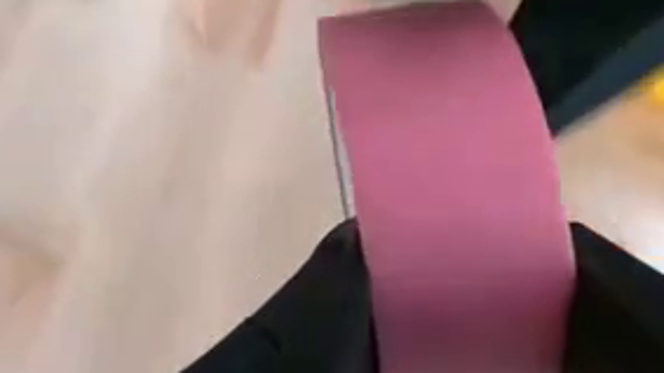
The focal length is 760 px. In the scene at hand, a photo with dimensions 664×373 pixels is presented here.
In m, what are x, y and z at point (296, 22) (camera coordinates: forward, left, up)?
(0.318, 0.014, 0.069)

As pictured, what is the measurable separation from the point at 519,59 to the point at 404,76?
0.015 m

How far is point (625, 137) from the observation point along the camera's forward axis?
0.358m

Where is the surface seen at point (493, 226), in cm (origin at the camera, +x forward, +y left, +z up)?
(9.0, -1.9, -0.5)

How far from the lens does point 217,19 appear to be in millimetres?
304

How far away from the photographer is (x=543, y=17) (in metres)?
0.123

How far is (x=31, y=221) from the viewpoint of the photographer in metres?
0.250

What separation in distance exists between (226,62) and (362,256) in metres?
0.219

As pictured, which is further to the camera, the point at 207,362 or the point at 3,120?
the point at 3,120

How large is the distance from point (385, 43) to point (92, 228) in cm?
17.8

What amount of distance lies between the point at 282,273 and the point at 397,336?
0.182 metres

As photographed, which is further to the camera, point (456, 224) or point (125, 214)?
point (125, 214)

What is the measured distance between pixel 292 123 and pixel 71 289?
0.100 m

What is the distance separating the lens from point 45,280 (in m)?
0.245

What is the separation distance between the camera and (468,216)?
0.090 m

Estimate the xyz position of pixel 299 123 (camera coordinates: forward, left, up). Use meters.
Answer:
(0.299, 0.012, 0.025)

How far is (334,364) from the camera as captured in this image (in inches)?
2.68

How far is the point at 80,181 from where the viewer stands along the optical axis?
260 millimetres

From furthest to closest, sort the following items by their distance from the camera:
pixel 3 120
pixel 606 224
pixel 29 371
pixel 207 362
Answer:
pixel 606 224
pixel 3 120
pixel 29 371
pixel 207 362

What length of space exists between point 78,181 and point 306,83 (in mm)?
95

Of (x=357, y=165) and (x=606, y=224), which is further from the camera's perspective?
(x=606, y=224)

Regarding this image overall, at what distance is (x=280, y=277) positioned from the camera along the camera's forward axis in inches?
10.66

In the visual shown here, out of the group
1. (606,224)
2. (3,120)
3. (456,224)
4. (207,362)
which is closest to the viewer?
(207,362)
